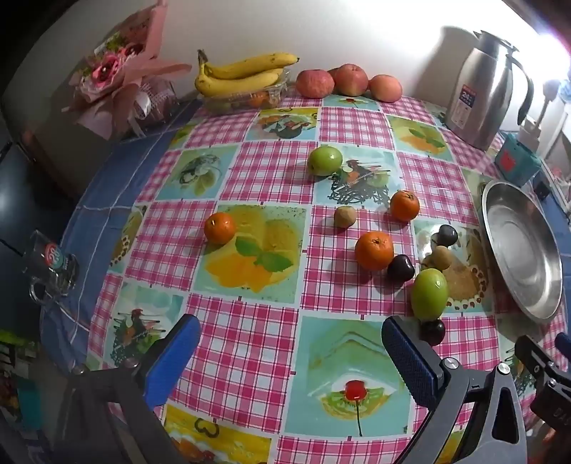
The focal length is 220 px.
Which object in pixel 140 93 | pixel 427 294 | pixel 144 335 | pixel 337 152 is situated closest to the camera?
pixel 427 294

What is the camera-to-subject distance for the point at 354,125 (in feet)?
1.048

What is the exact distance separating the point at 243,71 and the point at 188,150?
0.206 metres

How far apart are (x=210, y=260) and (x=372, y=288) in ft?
0.587

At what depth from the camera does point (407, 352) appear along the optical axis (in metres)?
0.072

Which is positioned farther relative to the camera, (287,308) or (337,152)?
(337,152)

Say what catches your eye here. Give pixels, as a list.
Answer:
- empty steel plate (521, 250)
- clear bowl (232, 105)
- pink bouquet (118, 79)
- glass mug (50, 268)
- steel thermos jug (489, 93)

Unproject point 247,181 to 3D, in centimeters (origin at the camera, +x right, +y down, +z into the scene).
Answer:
(-5.8, -9.7, 28.8)

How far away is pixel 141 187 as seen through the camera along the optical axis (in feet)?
1.035

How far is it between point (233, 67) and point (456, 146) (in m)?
0.468

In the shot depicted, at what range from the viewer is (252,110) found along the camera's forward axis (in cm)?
37.6

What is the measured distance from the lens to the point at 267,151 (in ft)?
1.019

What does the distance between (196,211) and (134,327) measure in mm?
174

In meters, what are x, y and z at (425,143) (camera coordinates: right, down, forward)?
(0.238, -0.188, 0.295)

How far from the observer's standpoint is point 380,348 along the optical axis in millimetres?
181

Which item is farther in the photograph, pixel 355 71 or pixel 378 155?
pixel 355 71

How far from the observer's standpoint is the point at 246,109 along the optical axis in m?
0.375

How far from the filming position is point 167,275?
237 millimetres
